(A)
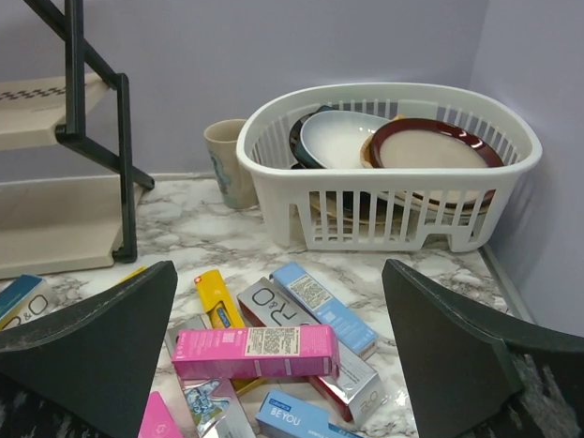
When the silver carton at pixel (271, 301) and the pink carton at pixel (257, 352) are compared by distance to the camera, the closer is the pink carton.
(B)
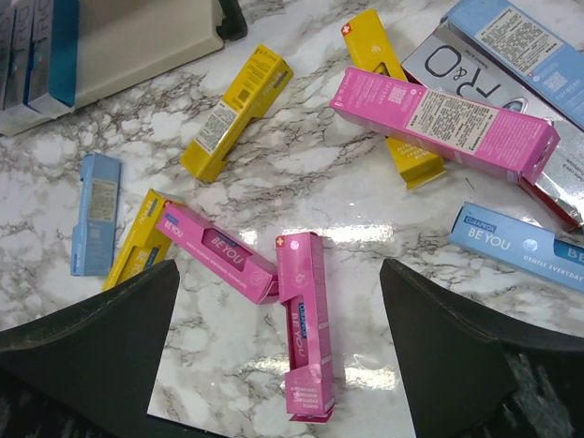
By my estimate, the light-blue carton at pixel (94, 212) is 0.475 m from the camera.
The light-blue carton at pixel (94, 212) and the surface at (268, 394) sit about 0.316 m from each other.
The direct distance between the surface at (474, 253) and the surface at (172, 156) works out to 0.366 m.
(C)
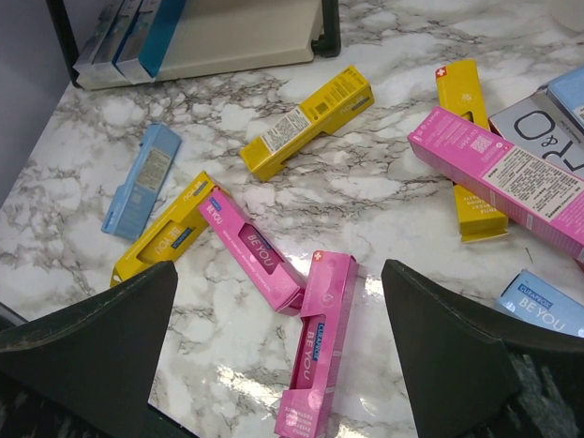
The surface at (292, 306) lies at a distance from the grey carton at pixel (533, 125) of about 0.253 m.
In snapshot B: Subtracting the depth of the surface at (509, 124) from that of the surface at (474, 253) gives 0.062 m.
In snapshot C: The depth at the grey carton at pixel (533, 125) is 0.293 m.
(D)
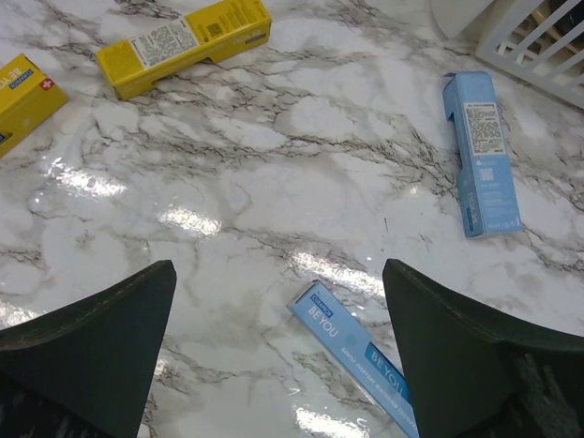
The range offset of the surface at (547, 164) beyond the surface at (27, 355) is 0.319 m.
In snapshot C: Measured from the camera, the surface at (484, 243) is 0.317 m away.
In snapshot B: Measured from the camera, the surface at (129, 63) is 0.498 m away.
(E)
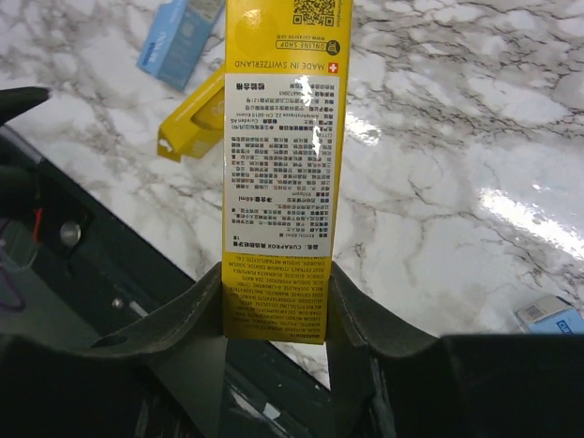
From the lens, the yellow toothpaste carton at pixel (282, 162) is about 0.109 m away.
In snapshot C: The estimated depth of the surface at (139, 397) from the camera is 0.113 m.
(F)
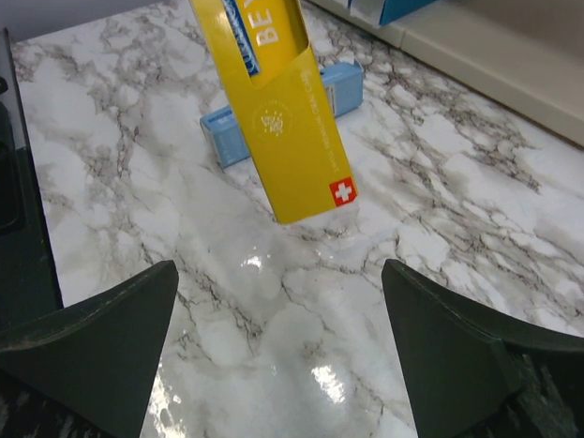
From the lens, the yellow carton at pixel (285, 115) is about 0.145 m away.
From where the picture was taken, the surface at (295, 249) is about 0.288 m away.
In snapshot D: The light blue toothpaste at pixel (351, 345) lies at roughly 0.289 m from the camera.
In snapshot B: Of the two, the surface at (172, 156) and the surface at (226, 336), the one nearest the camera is the surface at (226, 336).
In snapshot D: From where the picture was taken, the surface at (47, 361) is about 0.073 m away.
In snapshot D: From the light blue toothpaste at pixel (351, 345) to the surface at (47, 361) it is 0.247 m.
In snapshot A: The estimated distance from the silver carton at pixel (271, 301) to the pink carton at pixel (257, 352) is 0.095 m.
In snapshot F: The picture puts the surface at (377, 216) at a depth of 0.304 m.
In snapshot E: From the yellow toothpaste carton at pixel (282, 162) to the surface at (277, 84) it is 0.022 m.
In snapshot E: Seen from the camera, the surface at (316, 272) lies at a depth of 0.116 m.
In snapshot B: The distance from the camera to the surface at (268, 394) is 0.368 m.
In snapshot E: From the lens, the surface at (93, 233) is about 0.424 m away.
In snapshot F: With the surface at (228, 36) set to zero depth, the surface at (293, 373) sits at 0.093 m.
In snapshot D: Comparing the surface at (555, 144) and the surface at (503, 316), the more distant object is the surface at (555, 144).
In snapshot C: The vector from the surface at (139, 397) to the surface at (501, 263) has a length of 0.296 m.
